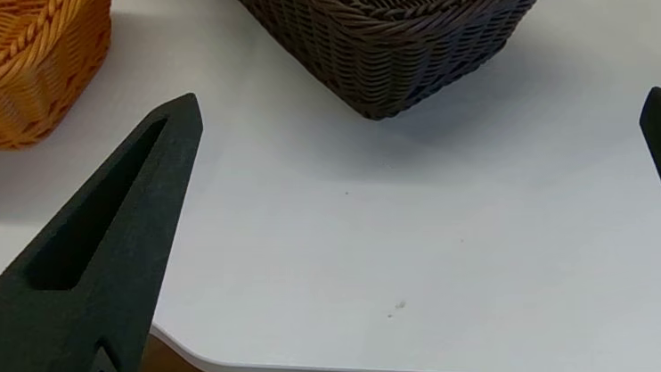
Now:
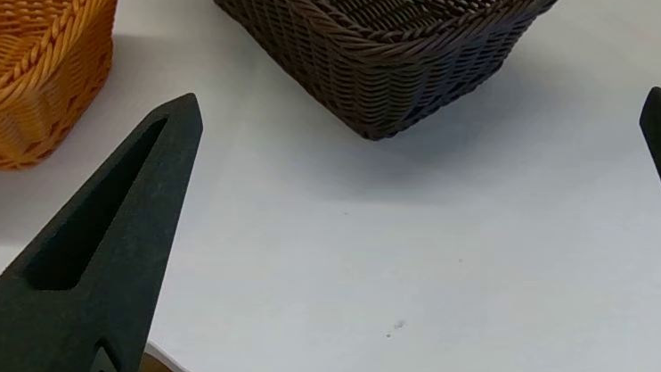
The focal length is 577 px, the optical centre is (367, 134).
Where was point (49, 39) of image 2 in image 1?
[45, 17]
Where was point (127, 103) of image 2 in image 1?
[127, 82]
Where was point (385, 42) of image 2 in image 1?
[387, 20]
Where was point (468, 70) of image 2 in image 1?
[471, 49]
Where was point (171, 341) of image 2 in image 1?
[173, 319]
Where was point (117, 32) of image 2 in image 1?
[115, 10]
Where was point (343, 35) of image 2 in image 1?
[344, 13]
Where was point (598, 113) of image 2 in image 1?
[602, 93]
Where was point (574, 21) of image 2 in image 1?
[578, 0]
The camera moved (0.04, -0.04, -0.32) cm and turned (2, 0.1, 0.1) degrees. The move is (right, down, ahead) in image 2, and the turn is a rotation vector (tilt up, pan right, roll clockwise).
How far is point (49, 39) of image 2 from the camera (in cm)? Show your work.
Match in image 1: (45, 17)
Lens distortion: small
With the camera's turn undone = (45, 17) rotated by (-2, -0.1, -0.1) degrees = (46, 38)
Shift in x = 46 - 49 = -3 px, too small to triangulate
Depth ≈ 31.1 cm
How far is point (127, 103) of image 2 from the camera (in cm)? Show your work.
Match in image 1: (127, 82)
Lens distortion: small
With the camera's turn undone = (127, 82) rotated by (-2, -0.1, -0.1) degrees = (126, 103)
Shift in x = 126 - 127 = -1 px, too small to triangulate
Depth ≈ 39.5 cm
